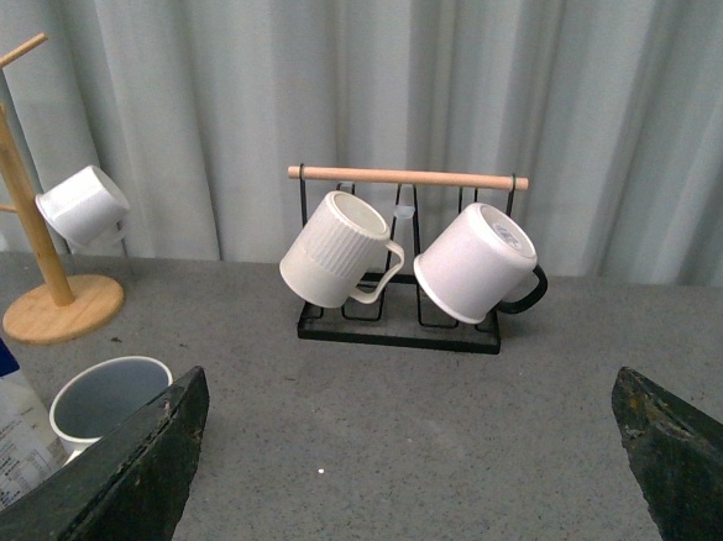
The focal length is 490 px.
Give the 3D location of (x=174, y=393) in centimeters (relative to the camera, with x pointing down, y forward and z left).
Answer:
(2.2, 8.6, 3.3)

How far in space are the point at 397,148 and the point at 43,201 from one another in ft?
1.315

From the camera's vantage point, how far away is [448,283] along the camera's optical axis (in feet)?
1.541

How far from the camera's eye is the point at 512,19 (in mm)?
526

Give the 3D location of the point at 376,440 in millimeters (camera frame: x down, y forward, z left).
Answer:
(150, 434, -13)

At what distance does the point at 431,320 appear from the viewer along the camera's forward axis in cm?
57.6

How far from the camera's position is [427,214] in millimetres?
572

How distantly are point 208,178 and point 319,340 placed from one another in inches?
11.01

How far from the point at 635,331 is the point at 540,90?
1.010 feet

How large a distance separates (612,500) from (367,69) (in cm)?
49.7

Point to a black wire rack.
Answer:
(398, 300)

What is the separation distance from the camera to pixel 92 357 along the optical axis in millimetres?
528

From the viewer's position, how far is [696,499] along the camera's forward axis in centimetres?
7.7

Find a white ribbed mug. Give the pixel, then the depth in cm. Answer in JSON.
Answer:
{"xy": [338, 251], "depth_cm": 47.5}

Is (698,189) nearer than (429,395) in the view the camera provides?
No

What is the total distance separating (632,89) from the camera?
1.798 ft

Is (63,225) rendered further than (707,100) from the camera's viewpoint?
No

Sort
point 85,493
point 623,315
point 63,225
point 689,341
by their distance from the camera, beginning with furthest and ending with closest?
point 623,315, point 689,341, point 63,225, point 85,493

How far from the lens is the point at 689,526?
0.079m
